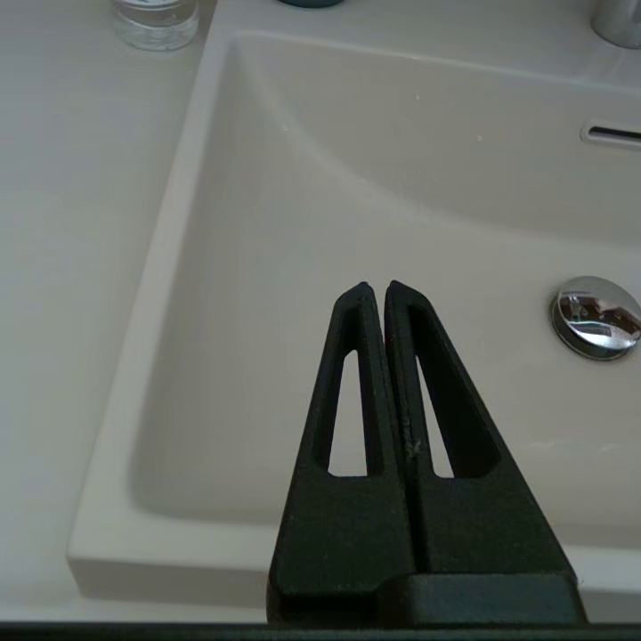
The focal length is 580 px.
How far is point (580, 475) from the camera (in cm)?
37.8
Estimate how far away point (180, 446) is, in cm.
28.6
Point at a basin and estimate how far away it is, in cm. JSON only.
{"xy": [393, 157], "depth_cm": 44.8}
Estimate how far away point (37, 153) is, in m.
0.394
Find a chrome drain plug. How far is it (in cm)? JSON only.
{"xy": [595, 310], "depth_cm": 44.0}
